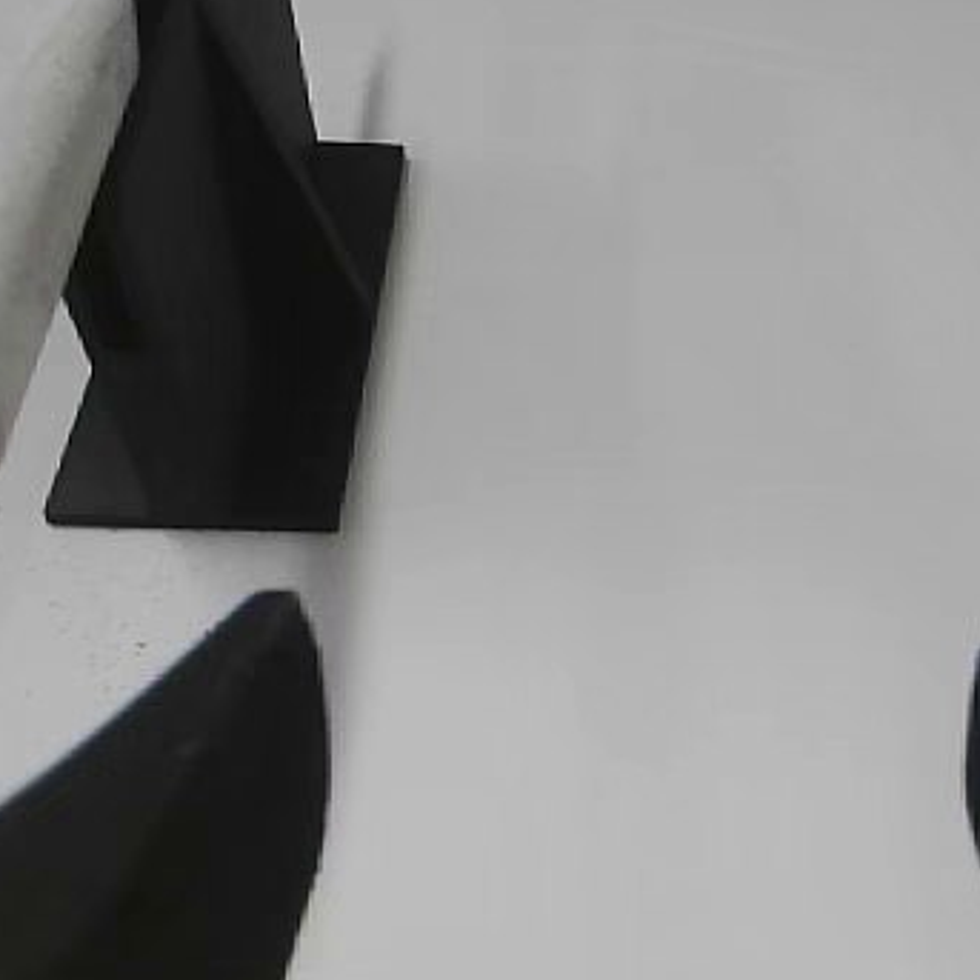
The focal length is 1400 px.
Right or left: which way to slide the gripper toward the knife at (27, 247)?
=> left
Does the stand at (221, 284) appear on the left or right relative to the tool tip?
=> left
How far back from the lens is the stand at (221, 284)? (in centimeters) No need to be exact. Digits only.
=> 36
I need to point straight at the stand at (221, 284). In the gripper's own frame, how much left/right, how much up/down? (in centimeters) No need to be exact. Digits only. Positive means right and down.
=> -11, 5
